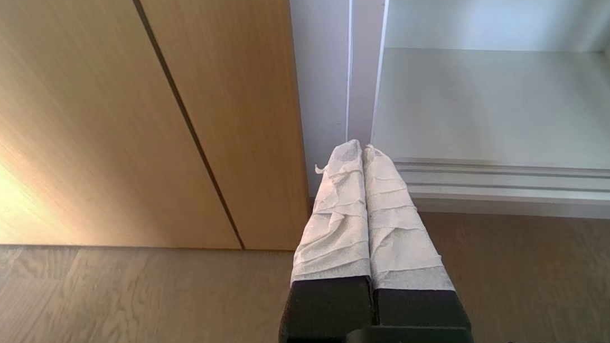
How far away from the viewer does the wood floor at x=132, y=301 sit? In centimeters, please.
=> 79.4 centimeters
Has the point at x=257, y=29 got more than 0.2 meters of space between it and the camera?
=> yes
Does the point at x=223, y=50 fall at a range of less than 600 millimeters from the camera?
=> yes
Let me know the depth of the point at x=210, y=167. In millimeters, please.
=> 616 millimeters
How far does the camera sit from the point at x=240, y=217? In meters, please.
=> 0.729 meters
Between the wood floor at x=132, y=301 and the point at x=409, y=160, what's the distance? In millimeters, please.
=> 707 millimeters
